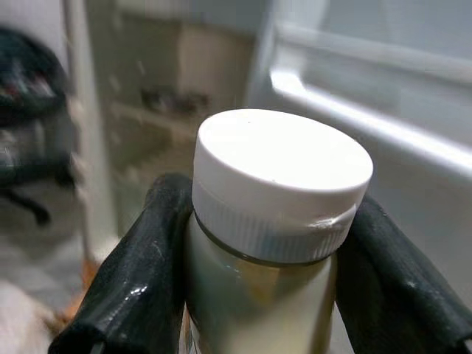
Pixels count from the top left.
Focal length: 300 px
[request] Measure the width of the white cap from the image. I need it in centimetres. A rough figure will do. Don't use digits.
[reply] Three centimetres
